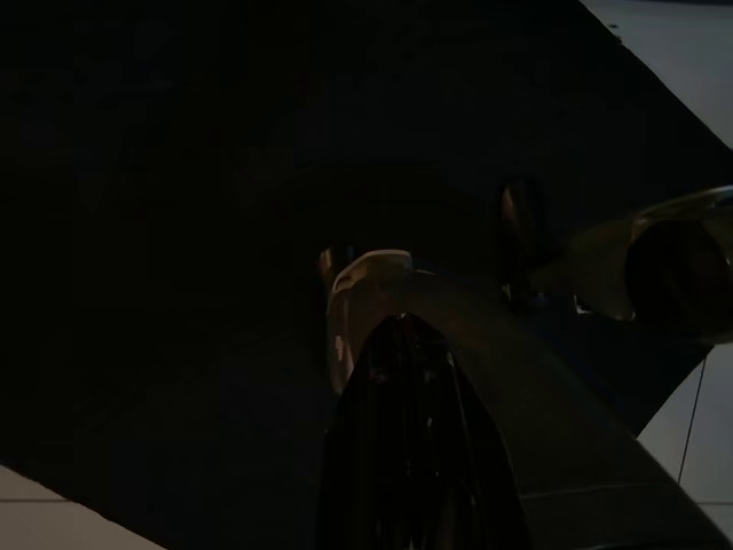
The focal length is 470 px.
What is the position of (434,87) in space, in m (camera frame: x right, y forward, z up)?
(0.087, 0.612, 0.237)

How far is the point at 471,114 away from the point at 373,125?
13.5cm

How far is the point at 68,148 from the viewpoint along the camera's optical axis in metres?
0.542

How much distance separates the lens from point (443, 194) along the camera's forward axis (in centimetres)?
63.6

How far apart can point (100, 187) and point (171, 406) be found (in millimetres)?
277

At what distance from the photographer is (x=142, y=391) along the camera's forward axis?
1.878 ft

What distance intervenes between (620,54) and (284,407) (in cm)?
67.2

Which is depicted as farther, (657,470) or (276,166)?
(276,166)

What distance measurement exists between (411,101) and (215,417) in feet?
1.564

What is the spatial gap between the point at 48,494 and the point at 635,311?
0.682 metres

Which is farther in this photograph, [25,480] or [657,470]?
[25,480]

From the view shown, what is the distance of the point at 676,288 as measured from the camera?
305 mm

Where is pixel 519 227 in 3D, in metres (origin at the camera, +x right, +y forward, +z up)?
(0.202, 0.624, 0.056)

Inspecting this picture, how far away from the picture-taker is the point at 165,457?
588 millimetres

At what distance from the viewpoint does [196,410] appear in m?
0.587

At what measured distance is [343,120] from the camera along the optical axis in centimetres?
59.5

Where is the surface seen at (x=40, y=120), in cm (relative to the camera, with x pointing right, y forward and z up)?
(-37.3, 53.5, 16.9)

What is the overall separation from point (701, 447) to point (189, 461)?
2.638ft

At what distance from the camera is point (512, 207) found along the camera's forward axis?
2.088 feet

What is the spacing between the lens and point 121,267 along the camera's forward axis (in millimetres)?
561

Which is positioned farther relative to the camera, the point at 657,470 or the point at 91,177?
the point at 91,177
